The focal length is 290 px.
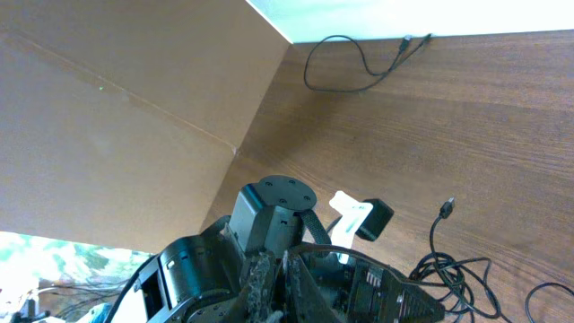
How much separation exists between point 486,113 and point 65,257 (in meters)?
2.705

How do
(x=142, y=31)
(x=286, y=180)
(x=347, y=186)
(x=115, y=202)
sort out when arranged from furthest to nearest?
(x=115, y=202)
(x=142, y=31)
(x=347, y=186)
(x=286, y=180)

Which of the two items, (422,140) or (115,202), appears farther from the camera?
(115,202)

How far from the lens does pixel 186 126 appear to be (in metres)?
0.855

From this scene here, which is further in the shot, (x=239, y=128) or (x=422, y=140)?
(x=239, y=128)

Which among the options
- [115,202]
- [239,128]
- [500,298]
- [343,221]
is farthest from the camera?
[239,128]

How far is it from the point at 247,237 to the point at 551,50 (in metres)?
0.605

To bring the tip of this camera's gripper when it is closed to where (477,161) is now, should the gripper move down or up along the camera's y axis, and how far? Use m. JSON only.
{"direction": "up", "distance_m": 0.034}

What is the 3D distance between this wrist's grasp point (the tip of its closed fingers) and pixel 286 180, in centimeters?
19.2

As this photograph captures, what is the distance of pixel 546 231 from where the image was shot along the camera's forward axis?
41.8 centimetres

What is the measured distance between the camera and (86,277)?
7.453 ft

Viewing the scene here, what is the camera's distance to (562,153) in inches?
17.25

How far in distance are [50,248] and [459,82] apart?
2658 mm

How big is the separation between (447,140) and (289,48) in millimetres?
649

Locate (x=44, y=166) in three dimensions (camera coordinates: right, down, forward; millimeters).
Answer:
(-555, 13, 665)

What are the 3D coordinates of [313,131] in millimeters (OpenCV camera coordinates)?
(79, -80, 798)

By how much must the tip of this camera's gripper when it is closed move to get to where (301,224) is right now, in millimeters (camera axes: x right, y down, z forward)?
(16, 22, 166)

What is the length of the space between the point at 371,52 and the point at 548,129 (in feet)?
1.400

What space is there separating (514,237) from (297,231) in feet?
1.268

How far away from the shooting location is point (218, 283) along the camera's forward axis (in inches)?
9.80

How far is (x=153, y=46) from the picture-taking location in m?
0.741

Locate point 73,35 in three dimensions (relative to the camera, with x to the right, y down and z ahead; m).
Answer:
(-0.465, -0.276, 0.634)

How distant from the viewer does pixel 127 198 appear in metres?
0.807

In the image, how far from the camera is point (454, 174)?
1.726 ft

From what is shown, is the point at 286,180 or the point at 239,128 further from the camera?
the point at 239,128

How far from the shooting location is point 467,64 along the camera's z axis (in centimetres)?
58.3

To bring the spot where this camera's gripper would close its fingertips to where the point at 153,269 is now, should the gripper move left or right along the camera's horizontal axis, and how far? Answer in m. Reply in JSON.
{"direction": "left", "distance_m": 0.120}
